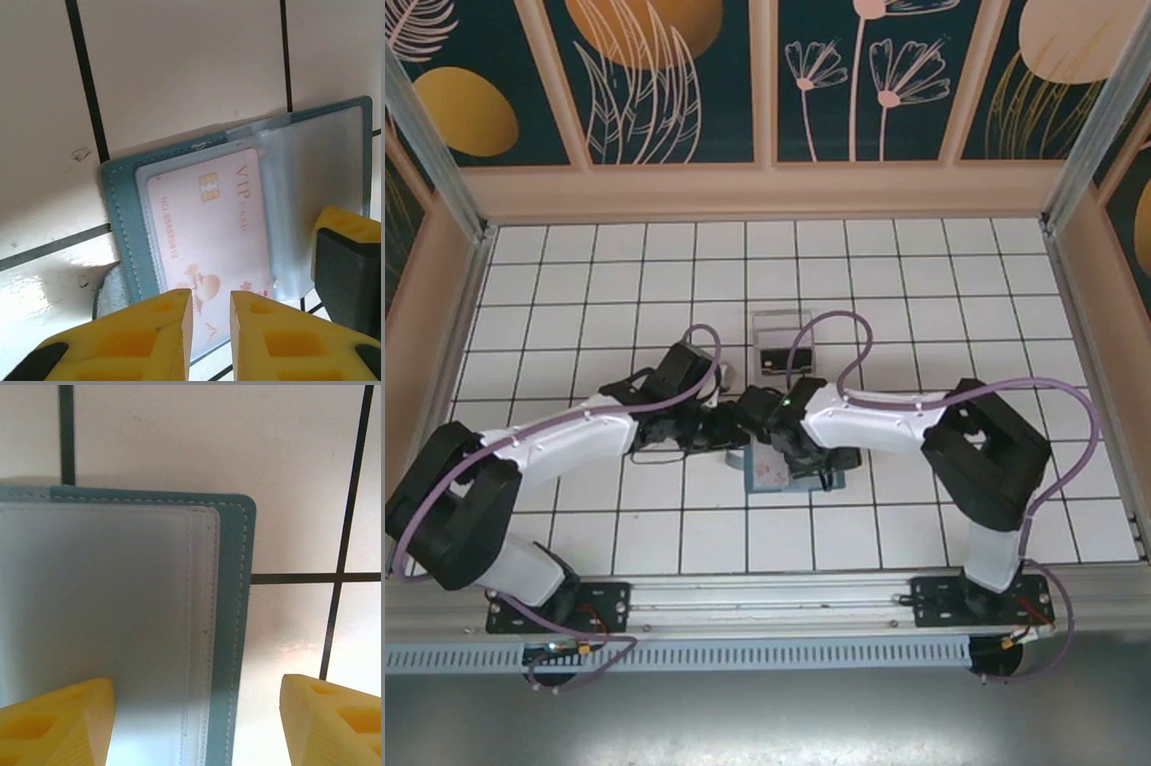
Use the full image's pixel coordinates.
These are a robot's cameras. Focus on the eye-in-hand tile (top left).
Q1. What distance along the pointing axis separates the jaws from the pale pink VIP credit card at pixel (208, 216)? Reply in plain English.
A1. Along where the gripper points, the separation between its tips and the pale pink VIP credit card at pixel (208, 216) is 6 centimeters.

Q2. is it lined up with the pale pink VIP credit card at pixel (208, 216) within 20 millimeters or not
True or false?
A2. true

